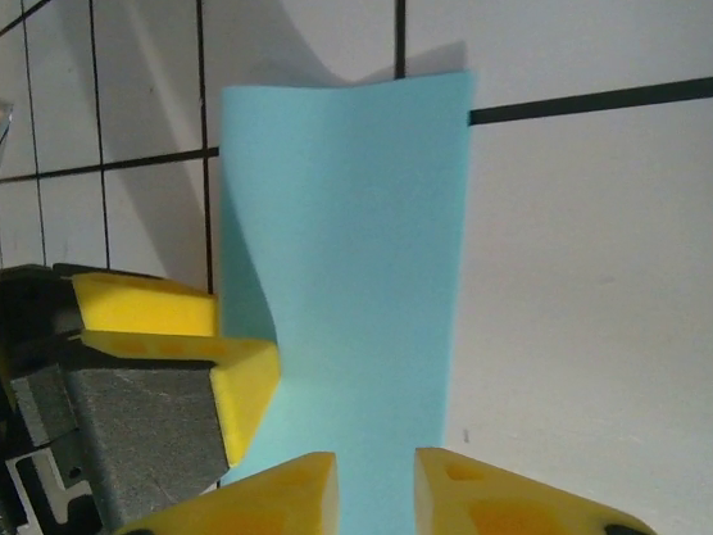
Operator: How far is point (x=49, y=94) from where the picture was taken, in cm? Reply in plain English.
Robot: The depth of point (x=49, y=94) is 31.6 centimeters.
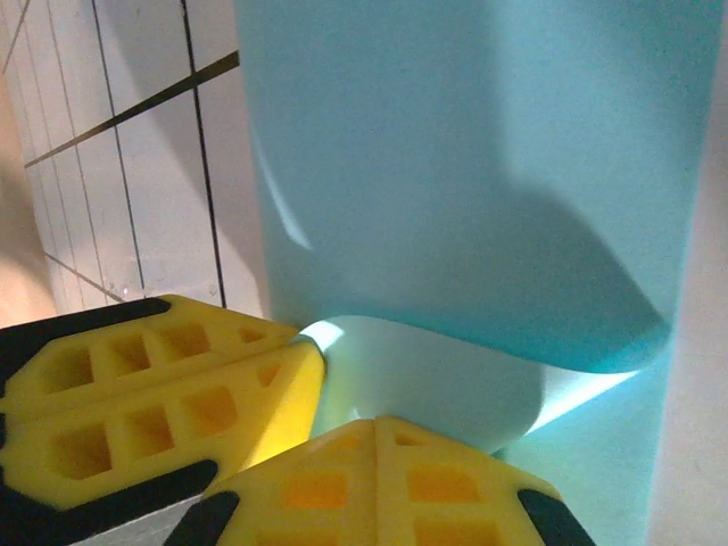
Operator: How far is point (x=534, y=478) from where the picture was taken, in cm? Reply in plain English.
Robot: The depth of point (x=534, y=478) is 6.6 centimeters.
